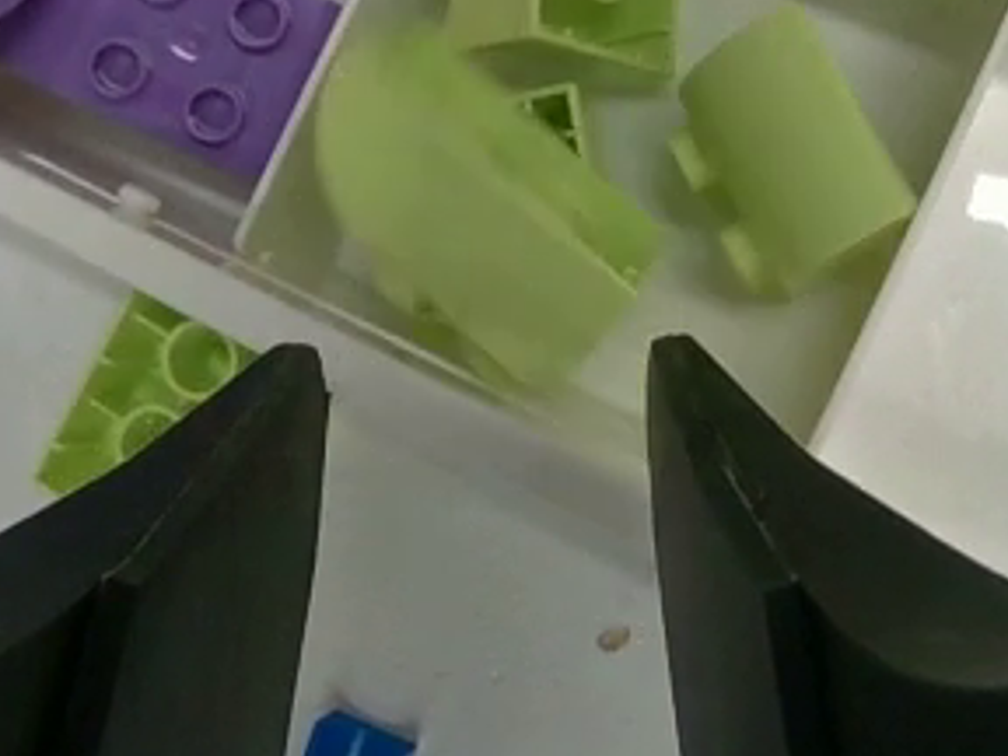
Operator: I'd like the real length of the lime green lego brick at column 498, row 236, please. Tell me briefly.
Robot: Somewhere around 5.1 cm.
Operator: Planning a pinch grasp on the lime green lego brick at column 498, row 236: how wide is it? Tell me briefly.
Robot: 3.1 cm or so.
Operator: depth from camera for the lime green lego brick at column 498, row 236
Answer in a sentence.
Robot: That's 18.4 cm.
